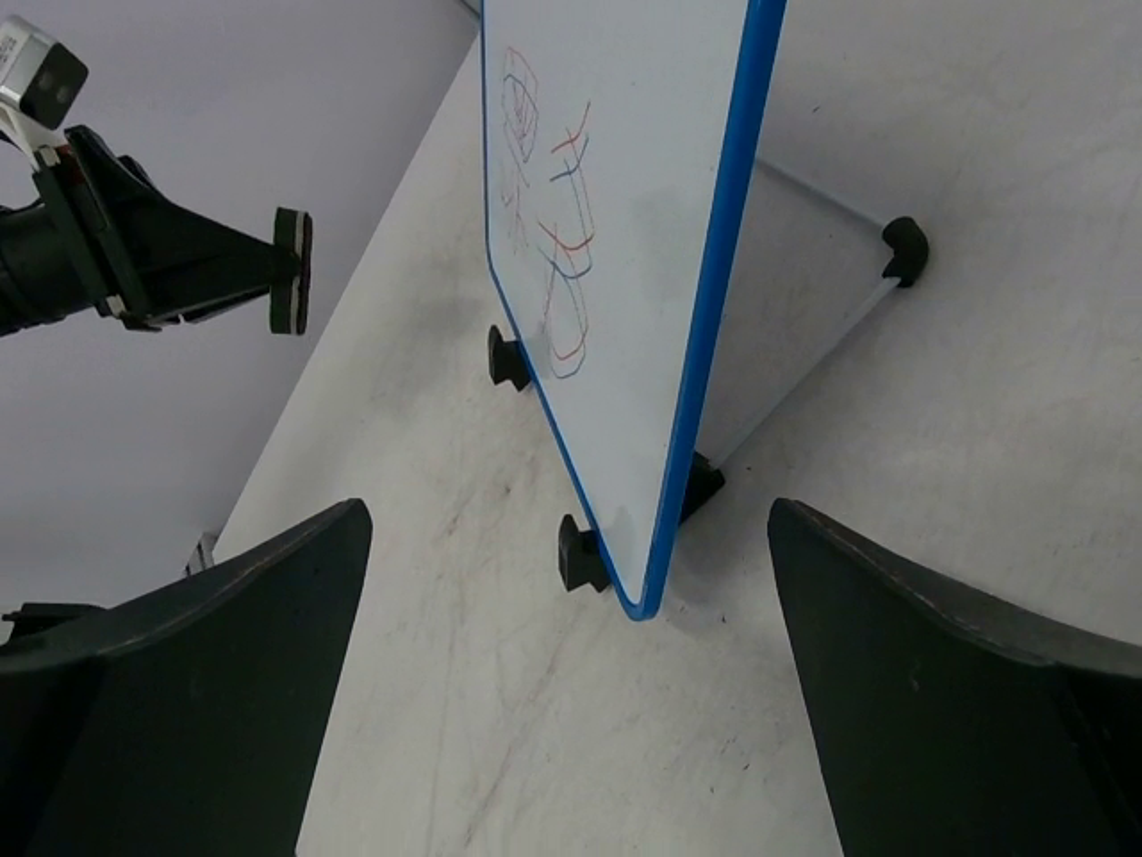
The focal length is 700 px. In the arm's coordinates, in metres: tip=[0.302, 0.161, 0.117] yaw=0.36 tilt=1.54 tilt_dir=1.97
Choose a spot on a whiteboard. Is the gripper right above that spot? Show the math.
Whiteboard: pixel (625, 106)
Where the gripper would land: (827, 642)
Offset right in the image ≈ 0.035 m, after correcting for the viewing angle (in raw pixels, the point is left of the landing spot)
Offset up in the image ≈ 0.108 m
Image right, in the arm's axes = (cos(yaw), sin(yaw)) = (cos(0.36), sin(0.36)) = (0.936, 0.352)
Image up, in the arm's axes = (-sin(yaw), cos(yaw)) = (-0.352, 0.936)
Move = offset right * image right + offset up * image up = 0.035 * (0.936, 0.352) + 0.108 * (-0.352, 0.936) = (-0.005, 0.113) m
New position = tip + move = (0.302, 0.161) + (-0.005, 0.113) = (0.297, 0.274) m
Length of the move = sqrt((-0.005)^2 + 0.113^2) = 0.113 m
Lined up (within 0.02 m)? 0.113 >= 0.02, so no
